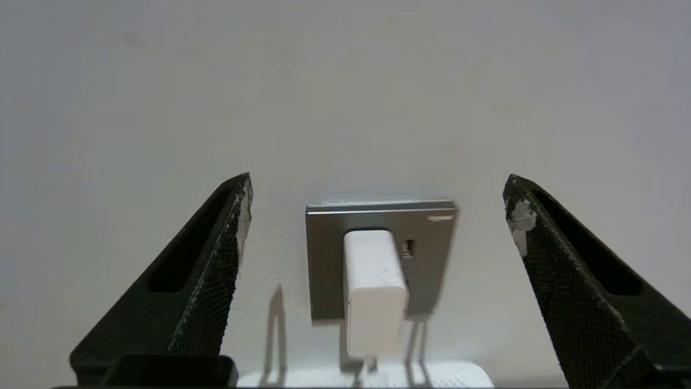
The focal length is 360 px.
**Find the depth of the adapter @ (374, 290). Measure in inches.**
approximately 7.0in

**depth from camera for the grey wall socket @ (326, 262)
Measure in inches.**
approximately 8.6in

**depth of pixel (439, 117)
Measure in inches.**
approximately 7.2in

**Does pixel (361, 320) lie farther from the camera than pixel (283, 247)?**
no

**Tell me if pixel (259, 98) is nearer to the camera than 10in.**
yes

